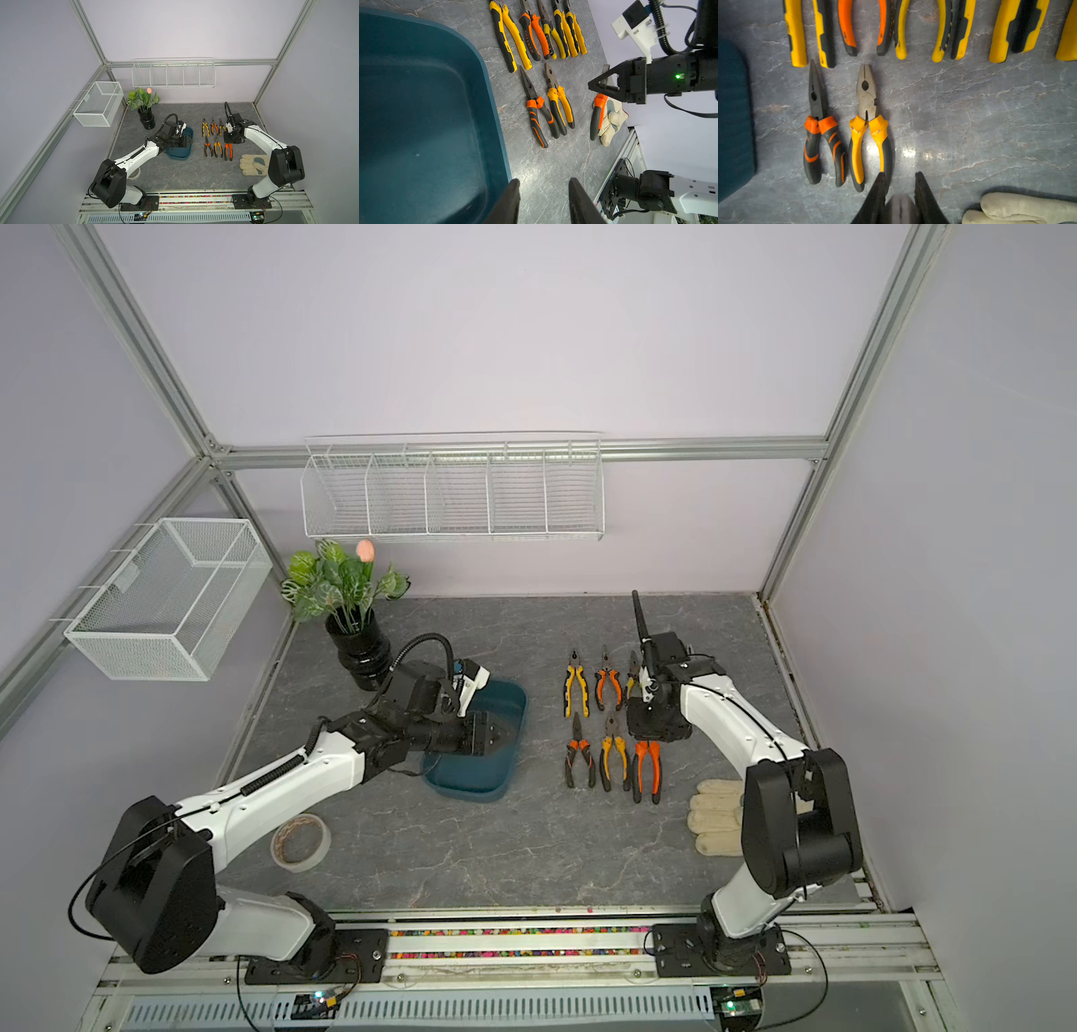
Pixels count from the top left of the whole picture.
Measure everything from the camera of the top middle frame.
From the lens, the point at (620,84) is about 0.207m away.
Between the point at (443,194) and the point at (538,14), the one that lies farther from the camera is the point at (538,14).
The camera sees the point at (486,130) at a depth of 0.186m.
Relative to the camera, the point at (634,218) sits at a depth of 0.465m.
